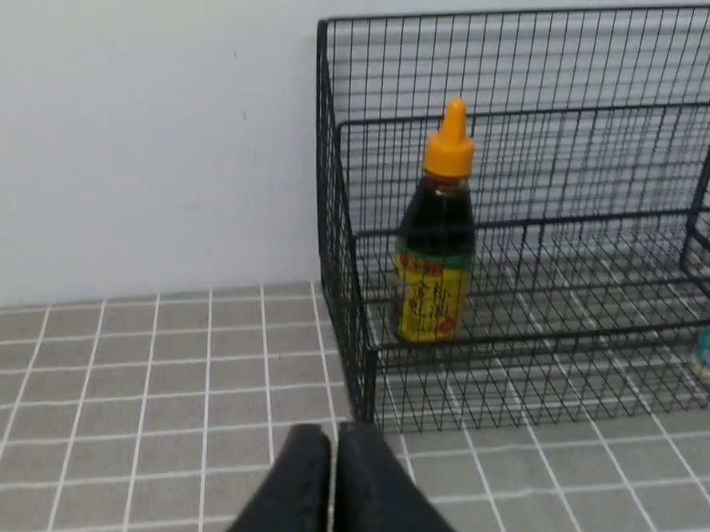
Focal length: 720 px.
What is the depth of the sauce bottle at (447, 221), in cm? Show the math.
True size ~ 4.8 cm
Edges: (403, 216), (473, 225)
Apparent size = sqrt((473 - 403)**2 + (225 - 216)**2) = 71 px
Distance from the camera = focal length * true size / apparent size = 720 * 4.8 / 71 = 48.7 cm
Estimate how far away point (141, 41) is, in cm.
54.1
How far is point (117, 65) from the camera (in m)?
0.55
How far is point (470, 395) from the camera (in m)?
0.56
